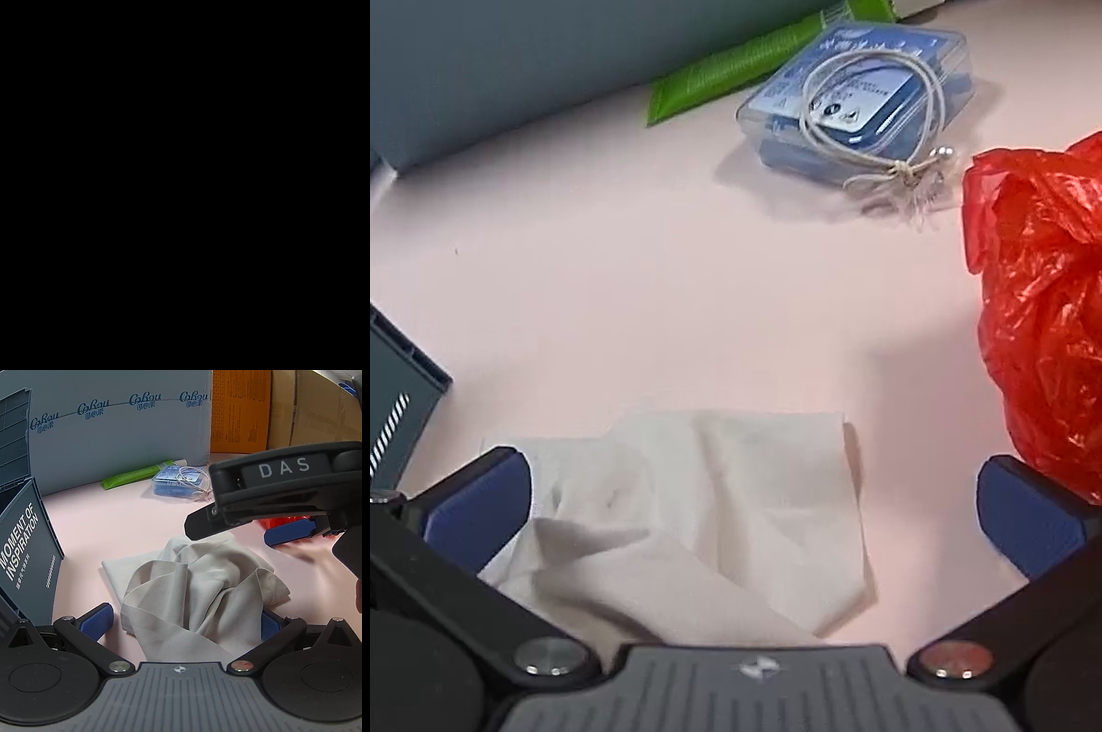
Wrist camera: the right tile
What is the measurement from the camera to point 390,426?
245mm

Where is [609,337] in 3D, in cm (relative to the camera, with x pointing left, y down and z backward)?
(4.5, -1.0, -24.2)

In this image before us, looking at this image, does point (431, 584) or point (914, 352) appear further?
point (914, 352)

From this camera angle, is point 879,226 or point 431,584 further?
point 879,226

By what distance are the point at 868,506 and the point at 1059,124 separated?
0.146m

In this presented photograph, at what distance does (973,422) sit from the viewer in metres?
0.163

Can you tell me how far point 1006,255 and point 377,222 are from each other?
1.417ft

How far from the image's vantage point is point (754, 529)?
0.563ft

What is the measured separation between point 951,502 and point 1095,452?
0.043 meters

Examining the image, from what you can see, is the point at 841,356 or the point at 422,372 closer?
the point at 841,356

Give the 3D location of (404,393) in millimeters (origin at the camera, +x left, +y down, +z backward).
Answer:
(131, 14, -252)

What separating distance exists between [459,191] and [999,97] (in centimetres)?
30.8

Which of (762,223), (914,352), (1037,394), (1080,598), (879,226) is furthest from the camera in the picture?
(762,223)

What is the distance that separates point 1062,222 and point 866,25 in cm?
17.4

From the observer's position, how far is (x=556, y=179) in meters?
0.334

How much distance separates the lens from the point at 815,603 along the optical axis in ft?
0.502

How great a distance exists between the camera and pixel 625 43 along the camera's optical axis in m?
0.334

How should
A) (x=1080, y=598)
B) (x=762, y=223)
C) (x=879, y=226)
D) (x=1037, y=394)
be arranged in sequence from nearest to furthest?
1. (x=1080, y=598)
2. (x=1037, y=394)
3. (x=879, y=226)
4. (x=762, y=223)

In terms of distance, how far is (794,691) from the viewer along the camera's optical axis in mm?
55

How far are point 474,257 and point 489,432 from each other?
0.122 m

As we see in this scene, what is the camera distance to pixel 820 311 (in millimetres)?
206

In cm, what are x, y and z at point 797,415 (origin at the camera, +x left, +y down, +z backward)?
(-1.6, 1.3, -18.5)

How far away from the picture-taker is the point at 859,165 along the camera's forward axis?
0.216 m
